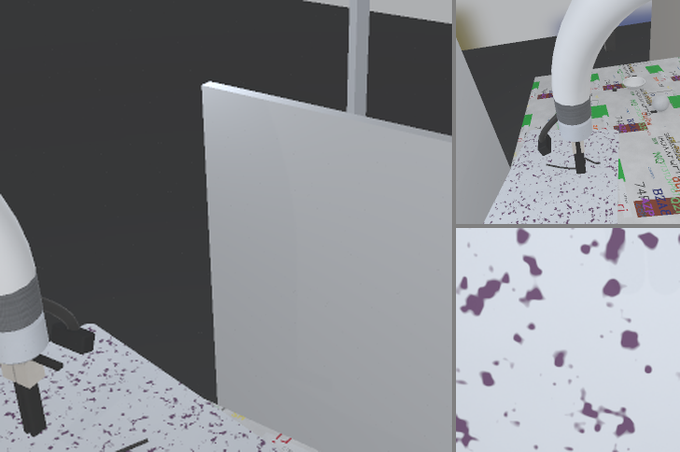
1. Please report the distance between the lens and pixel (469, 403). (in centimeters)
15.9
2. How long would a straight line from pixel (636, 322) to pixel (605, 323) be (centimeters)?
1.0
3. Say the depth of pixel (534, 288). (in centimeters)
14.0
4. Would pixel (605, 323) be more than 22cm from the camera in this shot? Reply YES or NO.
NO.
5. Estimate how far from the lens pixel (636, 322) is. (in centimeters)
13.4
